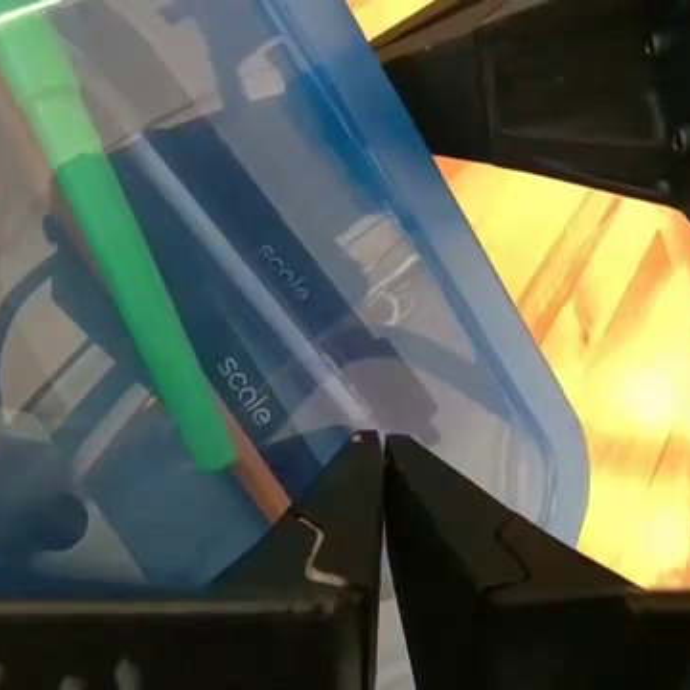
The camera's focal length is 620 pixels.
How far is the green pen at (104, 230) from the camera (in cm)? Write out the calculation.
Real span ~ 1.1 cm
Opposite edges: (85, 240), (135, 216)
Span in pixels = sqrt((135 - 85)**2 + (240 - 216)**2) = 55 px
Distance from the camera = focal length * real span / span in pixels = 620 * 1.1 / 55 = 12.4 cm
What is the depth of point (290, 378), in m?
0.151
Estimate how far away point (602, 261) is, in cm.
26.8
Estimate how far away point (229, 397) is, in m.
0.141
